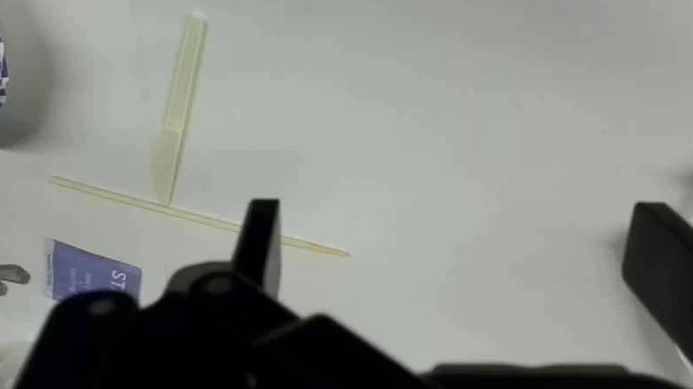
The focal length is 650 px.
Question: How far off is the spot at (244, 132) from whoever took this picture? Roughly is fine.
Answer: Maybe 0.40m.

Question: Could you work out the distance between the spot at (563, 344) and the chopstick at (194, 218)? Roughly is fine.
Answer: I get 0.27m.

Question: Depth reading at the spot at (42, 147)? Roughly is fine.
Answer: Depth: 0.44m.

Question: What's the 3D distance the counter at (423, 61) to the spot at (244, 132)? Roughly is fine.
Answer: Roughly 0.12m.

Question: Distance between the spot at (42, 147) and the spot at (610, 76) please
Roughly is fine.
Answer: ~0.37m

